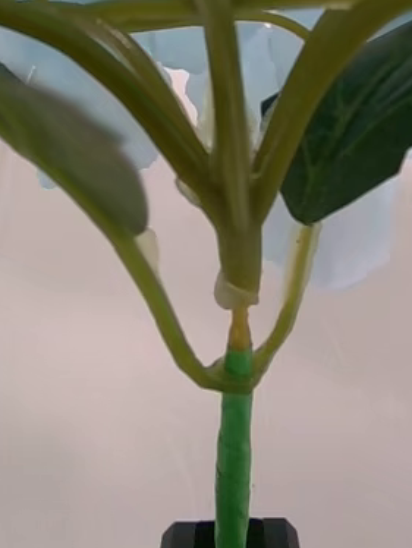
What is the distance between the camera and the point at (x=94, y=372)? Measure in centimeters. A rough figure will do.
23 cm
So how far is the point at (x=147, y=333) from the point at (x=368, y=383)? Measure in centimeters. A rough figure will do.
8 cm
which of the point at (x=333, y=309) and the point at (x=37, y=495) does the camera see from farther away
the point at (x=37, y=495)
What's the camera's distance to the point at (x=147, y=333)? Measure in centimeters. A rough figure will do.
22 cm
